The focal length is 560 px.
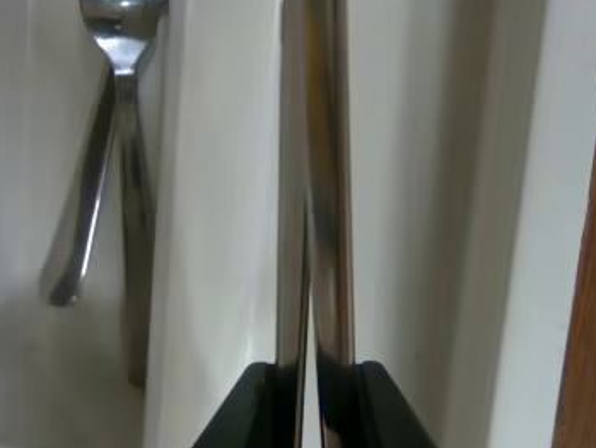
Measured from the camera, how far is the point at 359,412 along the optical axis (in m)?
0.080

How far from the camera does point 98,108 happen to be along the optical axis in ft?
0.706

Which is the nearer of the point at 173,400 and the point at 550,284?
the point at 550,284

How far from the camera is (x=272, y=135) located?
199 millimetres

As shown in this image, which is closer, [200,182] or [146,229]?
[200,182]

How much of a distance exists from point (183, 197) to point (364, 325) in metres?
0.078

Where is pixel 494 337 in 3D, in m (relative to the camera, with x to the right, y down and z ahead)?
(0.050, 0.029, 0.142)

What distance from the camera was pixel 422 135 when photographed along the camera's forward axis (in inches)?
7.19

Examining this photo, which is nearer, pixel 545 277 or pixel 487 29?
pixel 545 277

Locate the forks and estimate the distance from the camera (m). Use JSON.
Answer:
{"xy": [116, 91], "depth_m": 0.209}

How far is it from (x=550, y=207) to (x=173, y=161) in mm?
103

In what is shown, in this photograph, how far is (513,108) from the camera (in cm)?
14.1

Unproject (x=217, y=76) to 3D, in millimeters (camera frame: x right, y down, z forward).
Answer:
(-25, -46, 172)

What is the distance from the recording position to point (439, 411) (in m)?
0.192

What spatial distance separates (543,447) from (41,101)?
21.3cm

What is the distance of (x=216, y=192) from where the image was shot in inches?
7.03

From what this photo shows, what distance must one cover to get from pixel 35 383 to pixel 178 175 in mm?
124

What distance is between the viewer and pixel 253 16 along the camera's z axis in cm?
18.3
